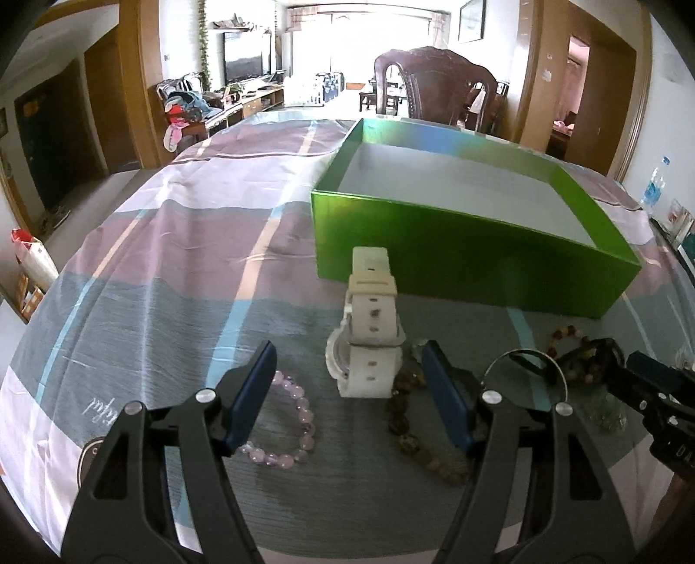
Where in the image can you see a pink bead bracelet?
(291, 421)

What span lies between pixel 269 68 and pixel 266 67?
0.12m

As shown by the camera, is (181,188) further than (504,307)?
Yes

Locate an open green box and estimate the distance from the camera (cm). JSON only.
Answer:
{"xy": [456, 256], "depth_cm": 15.8}

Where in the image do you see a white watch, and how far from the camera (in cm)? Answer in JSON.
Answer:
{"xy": [369, 339], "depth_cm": 10.4}

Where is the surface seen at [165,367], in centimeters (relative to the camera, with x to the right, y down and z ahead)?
(-11.5, 5.8, 13.3)

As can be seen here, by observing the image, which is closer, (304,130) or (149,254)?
(149,254)

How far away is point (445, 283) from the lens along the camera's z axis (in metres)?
0.18

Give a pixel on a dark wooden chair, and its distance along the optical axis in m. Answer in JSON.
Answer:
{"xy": [435, 87], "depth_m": 0.739}

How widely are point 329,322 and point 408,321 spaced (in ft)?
0.17

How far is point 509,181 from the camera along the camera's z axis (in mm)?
291

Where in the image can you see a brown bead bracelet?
[414, 441]

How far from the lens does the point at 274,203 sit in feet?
0.89

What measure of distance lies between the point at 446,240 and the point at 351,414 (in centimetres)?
11.3

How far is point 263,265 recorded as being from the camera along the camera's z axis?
0.20 metres

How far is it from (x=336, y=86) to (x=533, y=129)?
3.95 metres

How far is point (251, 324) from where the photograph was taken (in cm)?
16.8

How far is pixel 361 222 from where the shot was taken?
15.3cm

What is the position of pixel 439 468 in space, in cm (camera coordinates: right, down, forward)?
(4.8, 10.0, 10.6)

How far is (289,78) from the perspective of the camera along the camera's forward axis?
376.1cm

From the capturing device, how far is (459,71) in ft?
2.22

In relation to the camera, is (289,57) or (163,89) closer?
(163,89)
